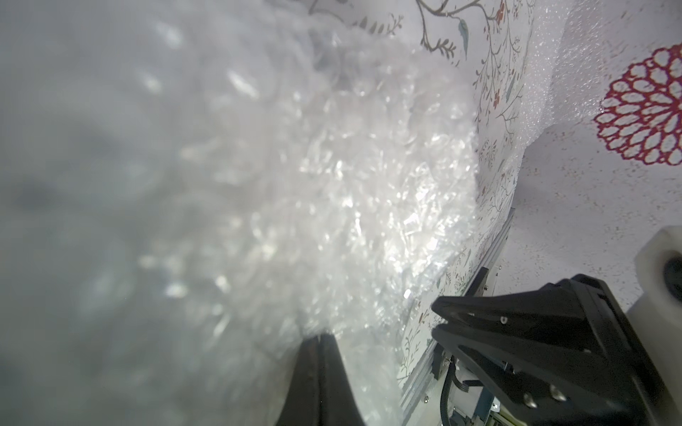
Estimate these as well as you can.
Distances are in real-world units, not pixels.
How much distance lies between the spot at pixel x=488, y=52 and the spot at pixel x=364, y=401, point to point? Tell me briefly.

Around 256 mm.

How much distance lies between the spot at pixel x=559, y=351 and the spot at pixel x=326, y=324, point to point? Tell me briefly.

Around 142 mm.

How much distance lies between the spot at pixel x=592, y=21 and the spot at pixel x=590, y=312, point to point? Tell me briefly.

Around 456 mm.

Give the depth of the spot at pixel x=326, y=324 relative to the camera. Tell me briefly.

The camera is 88 mm from the spot at pixel x=326, y=324.

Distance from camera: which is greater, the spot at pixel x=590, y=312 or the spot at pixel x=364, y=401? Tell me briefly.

The more distant is the spot at pixel x=590, y=312.

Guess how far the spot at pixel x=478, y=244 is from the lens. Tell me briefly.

That's 376 mm.

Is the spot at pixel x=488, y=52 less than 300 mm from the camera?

yes

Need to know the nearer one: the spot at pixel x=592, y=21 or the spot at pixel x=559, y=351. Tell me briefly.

The spot at pixel x=559, y=351 is nearer.

